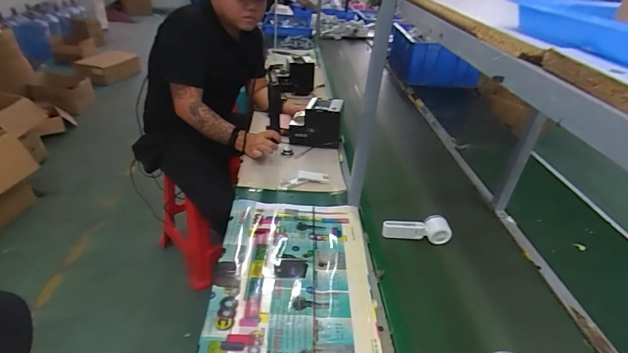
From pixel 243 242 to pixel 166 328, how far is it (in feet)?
3.004

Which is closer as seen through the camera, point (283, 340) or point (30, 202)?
point (283, 340)

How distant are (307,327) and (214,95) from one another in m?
1.172

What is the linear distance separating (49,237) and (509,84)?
7.172ft

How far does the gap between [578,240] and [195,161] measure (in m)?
1.307

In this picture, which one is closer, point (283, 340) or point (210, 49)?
point (283, 340)

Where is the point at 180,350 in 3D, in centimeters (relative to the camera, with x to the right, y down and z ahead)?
(-53.0, 69.3, 147.3)

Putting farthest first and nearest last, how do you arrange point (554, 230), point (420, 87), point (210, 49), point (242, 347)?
1. point (420, 87)
2. point (210, 49)
3. point (554, 230)
4. point (242, 347)

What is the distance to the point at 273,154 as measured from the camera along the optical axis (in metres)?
1.214

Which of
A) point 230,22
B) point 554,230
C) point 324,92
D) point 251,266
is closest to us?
point 251,266

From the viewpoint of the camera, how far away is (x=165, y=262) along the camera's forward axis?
5.507ft

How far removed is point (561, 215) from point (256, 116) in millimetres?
1127

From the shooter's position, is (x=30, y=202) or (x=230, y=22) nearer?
(x=230, y=22)

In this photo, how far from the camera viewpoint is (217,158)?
1463mm

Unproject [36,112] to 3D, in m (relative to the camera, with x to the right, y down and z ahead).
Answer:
(-1.556, -0.361, 2.075)

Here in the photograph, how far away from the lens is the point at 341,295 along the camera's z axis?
0.779 meters

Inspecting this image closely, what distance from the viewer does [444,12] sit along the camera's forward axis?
529 millimetres

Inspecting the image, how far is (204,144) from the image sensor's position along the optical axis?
1448 mm

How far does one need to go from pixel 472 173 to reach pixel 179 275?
4.194 feet

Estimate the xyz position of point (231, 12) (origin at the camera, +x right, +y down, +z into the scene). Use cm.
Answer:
(-26.4, -53.0, 119.4)

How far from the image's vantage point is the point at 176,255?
5.471 ft

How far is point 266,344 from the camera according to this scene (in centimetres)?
67.0

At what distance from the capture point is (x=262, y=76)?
1509 mm
